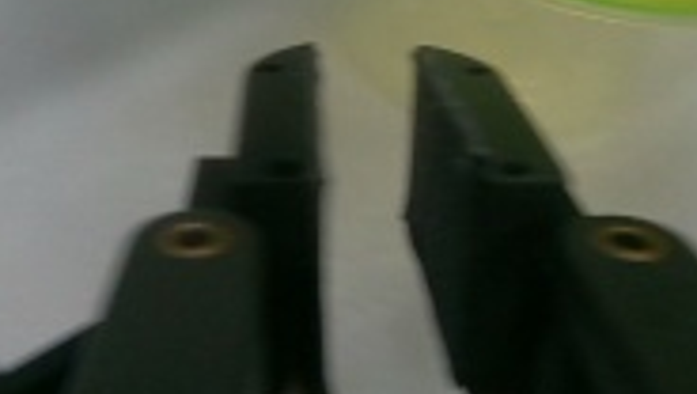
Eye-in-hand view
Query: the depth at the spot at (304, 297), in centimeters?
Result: Approximately 8.6 centimeters.
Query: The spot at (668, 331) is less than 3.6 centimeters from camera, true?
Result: nope
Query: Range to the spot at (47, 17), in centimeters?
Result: Approximately 16.7 centimeters.
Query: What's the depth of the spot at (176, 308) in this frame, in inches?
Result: Somewhere near 2.7 inches.
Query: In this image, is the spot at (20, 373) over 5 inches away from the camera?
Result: nope
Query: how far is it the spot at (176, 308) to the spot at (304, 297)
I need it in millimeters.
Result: My estimate is 20 millimeters.
